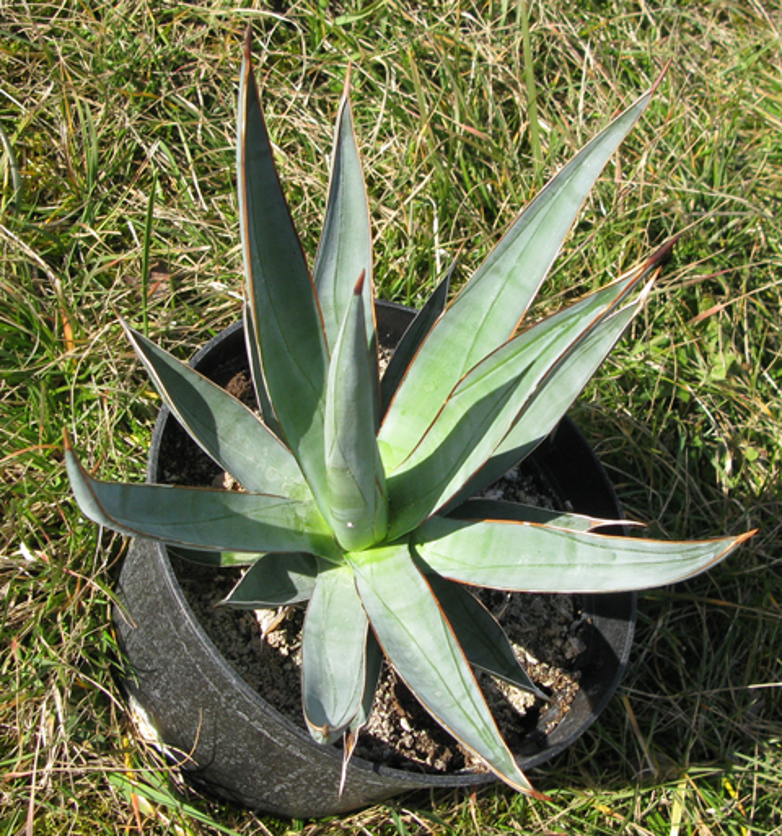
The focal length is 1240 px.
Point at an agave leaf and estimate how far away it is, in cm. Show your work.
Position in the image: (279, 292)
Endpoints: (246, 41), (321, 507)
Span in the image = sqrt((321 - 246)^2 + (507 - 41)^2) = 472 px
Real span: about 18.8 cm
Depth = focal length * real span / span in the image = 1240 * 18.8 / 472 = 49.4 cm
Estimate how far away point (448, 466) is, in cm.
49.7
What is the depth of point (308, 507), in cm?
52.2
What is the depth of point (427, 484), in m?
0.507
